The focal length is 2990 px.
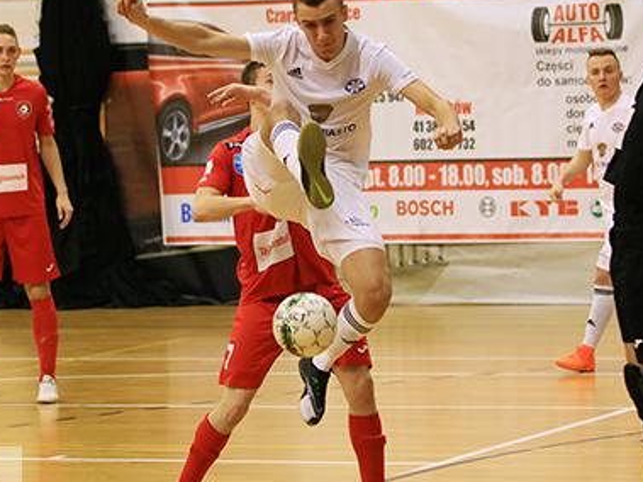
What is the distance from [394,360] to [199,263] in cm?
929

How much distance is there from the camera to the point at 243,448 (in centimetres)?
1464

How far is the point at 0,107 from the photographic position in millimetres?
18332

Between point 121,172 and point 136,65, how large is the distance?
1.10 m

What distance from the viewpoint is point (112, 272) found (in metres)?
30.3

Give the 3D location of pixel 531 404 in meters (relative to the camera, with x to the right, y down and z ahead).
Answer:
(1.19, 0.92, 16.90)

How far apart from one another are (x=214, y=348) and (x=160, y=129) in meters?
7.29

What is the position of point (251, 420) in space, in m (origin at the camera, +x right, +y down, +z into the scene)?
(-0.38, 0.99, 16.49)

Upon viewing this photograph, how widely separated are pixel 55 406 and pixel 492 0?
12.1m

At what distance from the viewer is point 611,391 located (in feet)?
58.4

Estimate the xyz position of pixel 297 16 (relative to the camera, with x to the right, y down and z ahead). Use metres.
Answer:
(-0.09, -0.82, 10.85)

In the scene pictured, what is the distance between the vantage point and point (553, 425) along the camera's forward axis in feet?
50.6

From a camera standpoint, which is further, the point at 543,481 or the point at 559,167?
the point at 559,167

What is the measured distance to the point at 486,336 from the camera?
2396 centimetres

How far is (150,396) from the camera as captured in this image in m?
18.3

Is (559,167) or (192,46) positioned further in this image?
(559,167)

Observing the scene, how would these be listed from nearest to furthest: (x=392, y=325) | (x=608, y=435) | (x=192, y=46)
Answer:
(x=192, y=46) < (x=608, y=435) < (x=392, y=325)

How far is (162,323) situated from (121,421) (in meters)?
11.0

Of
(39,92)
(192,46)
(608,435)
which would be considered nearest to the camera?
(192,46)

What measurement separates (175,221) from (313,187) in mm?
19831

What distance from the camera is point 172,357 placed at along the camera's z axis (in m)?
22.2

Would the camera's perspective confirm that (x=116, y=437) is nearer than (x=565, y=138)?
Yes

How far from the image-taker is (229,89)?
35.0 feet
